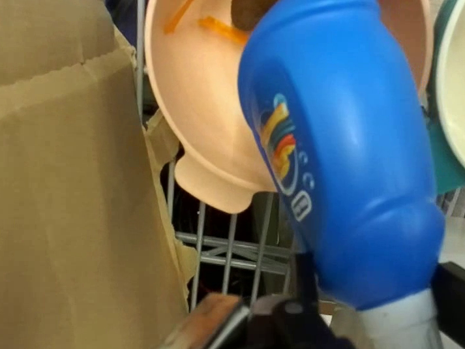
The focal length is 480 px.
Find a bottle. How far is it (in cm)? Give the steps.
Pixel: (347, 143)
Edge pixels: (288, 217), (431, 156)
Span in pixels = √((431 − 288)² + (217 − 156)²) = 155 px
True span ≈ 5.1 cm
Distance from the camera = focal length × true span / span in pixels = 480 × 5.1 / 155 = 15.8 cm
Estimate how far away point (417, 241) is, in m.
0.15
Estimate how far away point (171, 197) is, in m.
0.29
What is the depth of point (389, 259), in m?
0.15
